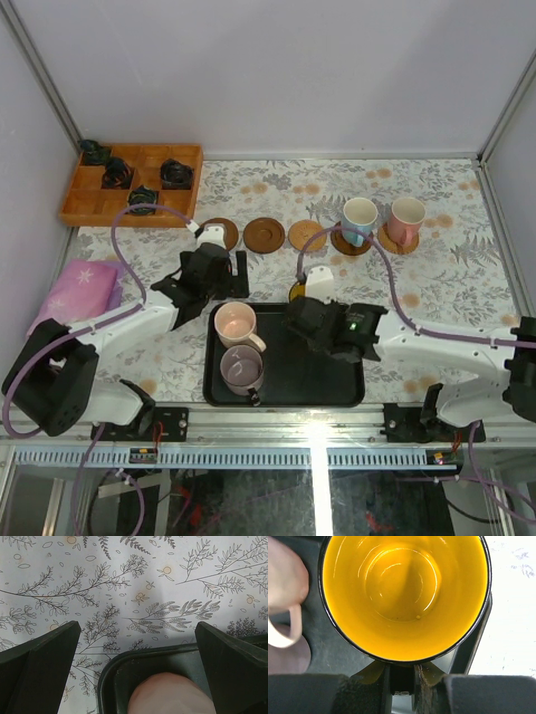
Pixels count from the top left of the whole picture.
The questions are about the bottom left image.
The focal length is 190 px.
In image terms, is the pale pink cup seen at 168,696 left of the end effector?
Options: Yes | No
No

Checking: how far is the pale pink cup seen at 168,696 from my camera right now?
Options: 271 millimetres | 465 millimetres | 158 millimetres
158 millimetres

